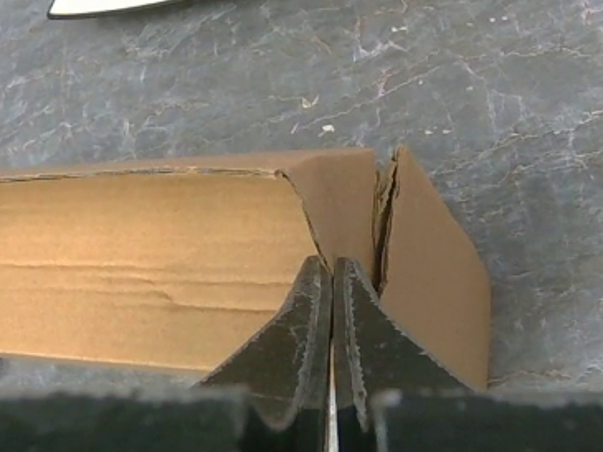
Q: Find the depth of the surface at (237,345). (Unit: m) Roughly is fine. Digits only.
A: 0.18
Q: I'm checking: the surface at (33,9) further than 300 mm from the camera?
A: Yes
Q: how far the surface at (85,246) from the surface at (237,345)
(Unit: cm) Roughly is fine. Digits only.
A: 6
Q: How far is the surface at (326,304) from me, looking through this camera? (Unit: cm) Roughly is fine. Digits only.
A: 11
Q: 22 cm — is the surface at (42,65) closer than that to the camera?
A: No
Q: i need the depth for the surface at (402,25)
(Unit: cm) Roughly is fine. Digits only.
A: 39
